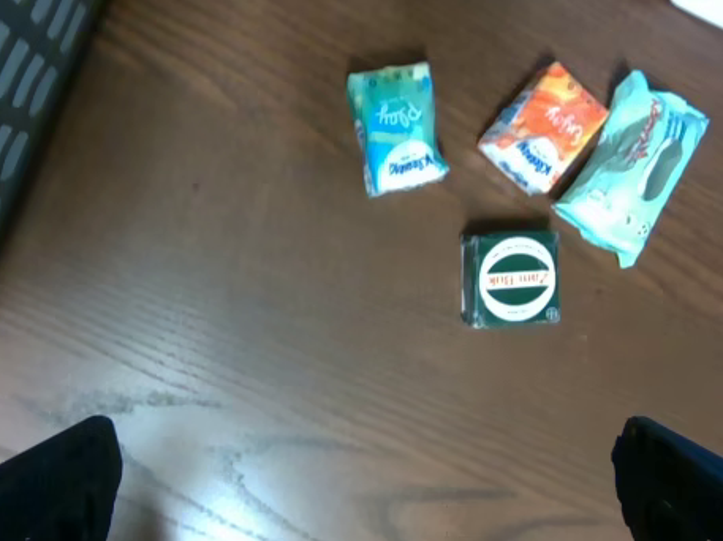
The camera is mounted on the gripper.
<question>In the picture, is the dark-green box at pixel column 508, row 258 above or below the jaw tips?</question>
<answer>The dark-green box at pixel column 508, row 258 appears above the jaw tips in the picture.</answer>
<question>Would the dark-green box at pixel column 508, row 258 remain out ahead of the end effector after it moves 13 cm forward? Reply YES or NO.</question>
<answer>YES</answer>
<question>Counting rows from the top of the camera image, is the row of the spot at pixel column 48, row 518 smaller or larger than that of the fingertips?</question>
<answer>The row number is larger for the spot at pixel column 48, row 518.</answer>
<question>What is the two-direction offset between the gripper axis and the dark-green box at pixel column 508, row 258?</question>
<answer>It's 9.6 cm to the right and 7.2 cm down.</answer>
